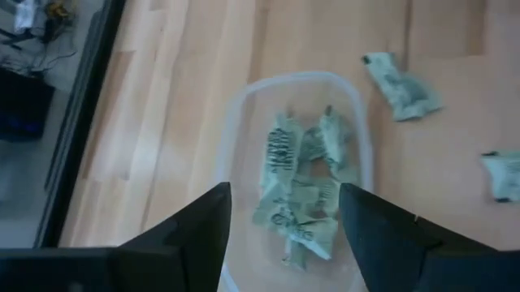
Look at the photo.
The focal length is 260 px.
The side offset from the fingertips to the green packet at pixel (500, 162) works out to 123 mm right.
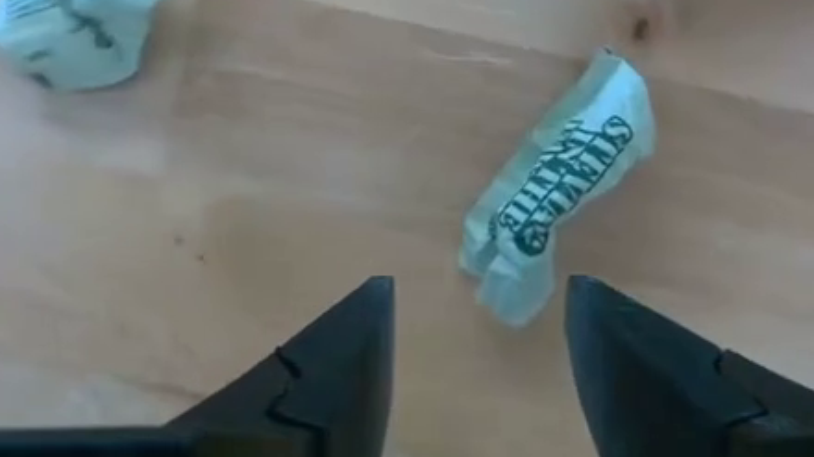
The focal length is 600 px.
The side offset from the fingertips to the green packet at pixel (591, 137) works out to 19 mm right.
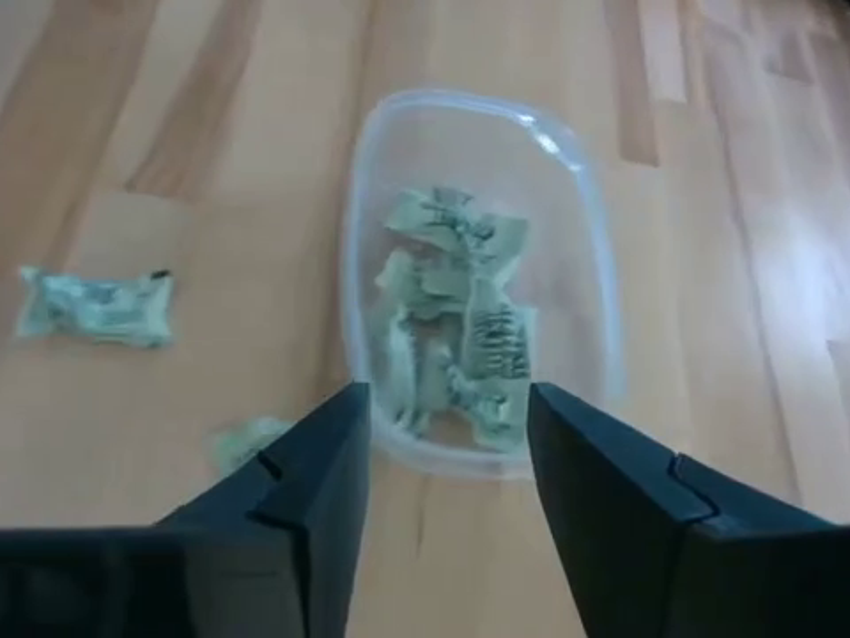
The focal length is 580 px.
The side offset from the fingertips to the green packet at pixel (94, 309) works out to 120 mm left.
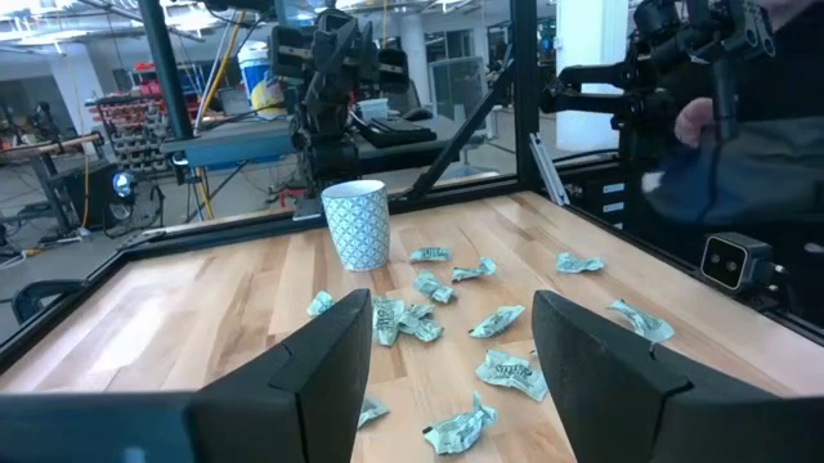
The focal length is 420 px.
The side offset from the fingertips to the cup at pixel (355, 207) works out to 82 mm left.
